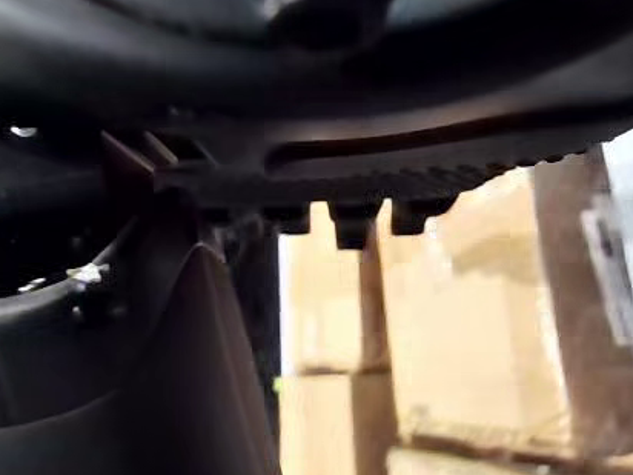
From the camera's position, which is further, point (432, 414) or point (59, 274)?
point (432, 414)

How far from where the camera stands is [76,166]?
6.0 cm

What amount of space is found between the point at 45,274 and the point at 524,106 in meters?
0.07

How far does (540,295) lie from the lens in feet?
0.71

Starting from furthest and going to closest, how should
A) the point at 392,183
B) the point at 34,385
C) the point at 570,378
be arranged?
the point at 570,378, the point at 392,183, the point at 34,385

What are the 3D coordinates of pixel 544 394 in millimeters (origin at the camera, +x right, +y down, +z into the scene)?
(101, 70, 213)

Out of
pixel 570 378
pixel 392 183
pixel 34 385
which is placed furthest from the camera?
pixel 570 378

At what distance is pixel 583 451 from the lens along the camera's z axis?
20.4cm

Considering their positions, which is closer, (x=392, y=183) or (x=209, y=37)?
(x=209, y=37)

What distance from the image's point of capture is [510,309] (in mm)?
230

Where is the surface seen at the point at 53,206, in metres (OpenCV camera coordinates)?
(-0.036, -0.004, 0.061)

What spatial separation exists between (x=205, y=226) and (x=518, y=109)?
0.05m

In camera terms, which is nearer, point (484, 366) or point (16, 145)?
point (16, 145)

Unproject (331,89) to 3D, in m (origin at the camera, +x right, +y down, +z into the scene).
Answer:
(0.002, -0.019, 0.063)

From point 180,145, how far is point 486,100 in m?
0.04

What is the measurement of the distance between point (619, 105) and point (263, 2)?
0.05 meters

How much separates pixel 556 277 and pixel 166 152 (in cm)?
19.6

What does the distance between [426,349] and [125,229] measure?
24.5 centimetres

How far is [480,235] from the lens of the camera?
0.25m

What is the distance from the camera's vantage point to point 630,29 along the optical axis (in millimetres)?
61

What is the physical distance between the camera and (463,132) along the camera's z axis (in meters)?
0.07

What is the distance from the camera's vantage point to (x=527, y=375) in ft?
0.72

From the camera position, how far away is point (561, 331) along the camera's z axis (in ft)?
0.69
